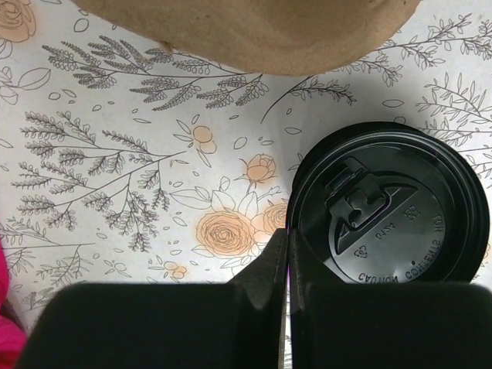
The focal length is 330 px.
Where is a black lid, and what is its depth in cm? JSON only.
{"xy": [388, 210], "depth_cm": 16.2}
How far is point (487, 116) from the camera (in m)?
0.183
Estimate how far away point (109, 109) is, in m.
0.179
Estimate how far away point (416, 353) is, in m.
0.030
